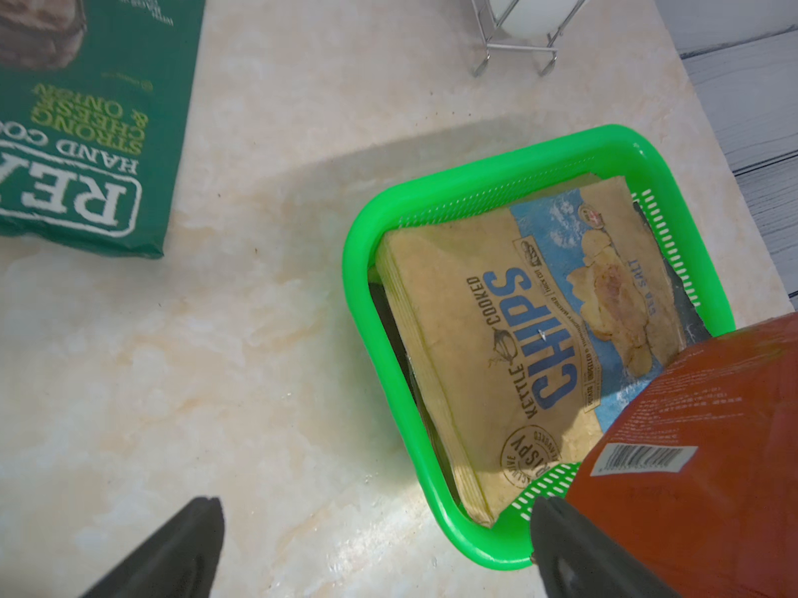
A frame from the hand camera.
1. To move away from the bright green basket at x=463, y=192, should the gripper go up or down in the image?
down
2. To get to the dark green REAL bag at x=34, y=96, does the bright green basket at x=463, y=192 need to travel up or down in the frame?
up
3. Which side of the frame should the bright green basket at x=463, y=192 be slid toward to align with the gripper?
left
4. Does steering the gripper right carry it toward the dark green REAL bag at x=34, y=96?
No
